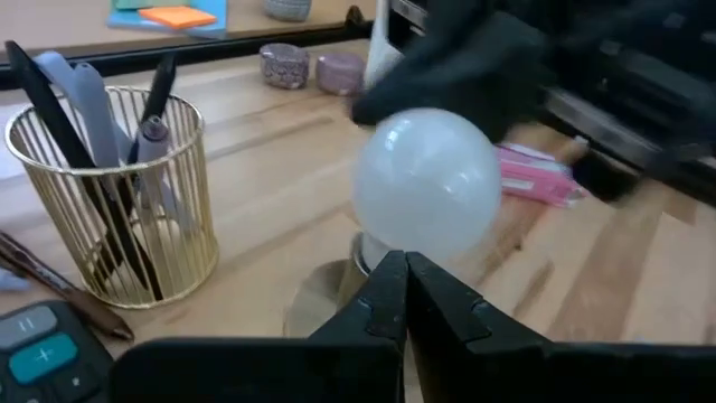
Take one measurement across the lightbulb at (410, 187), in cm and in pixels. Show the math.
Physical size ≈ 5.6 cm
Endpoints: (353, 193), (500, 178)
Size in the image = √((500 − 353)² + (193 − 178)²) = 148 px
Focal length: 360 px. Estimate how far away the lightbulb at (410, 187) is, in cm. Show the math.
Depth = focal length × physical size ÷ size in the image = 360 × 5.6 ÷ 148 = 13.6 cm
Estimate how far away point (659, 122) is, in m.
0.131
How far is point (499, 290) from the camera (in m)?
0.277
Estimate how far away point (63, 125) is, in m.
0.172
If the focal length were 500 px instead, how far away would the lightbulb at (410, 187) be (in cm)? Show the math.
Depth = focal length × physical size ÷ size in the image = 500 × 5.6 ÷ 148 = 18.9 cm
